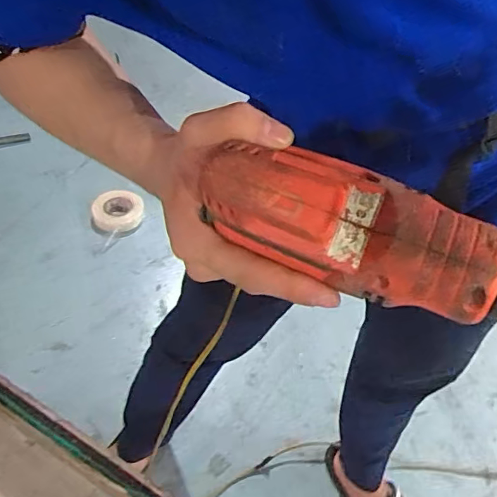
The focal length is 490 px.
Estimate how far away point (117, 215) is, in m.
1.599
